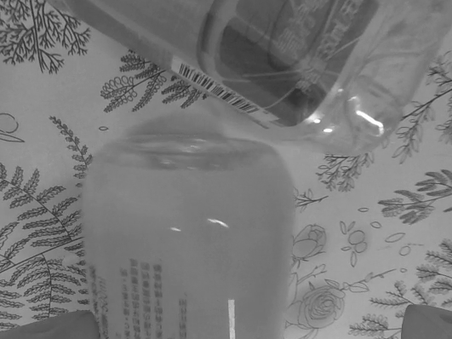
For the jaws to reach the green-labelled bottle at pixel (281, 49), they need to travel 0.8 cm right, 7.0 cm up and 1.9 cm forward.
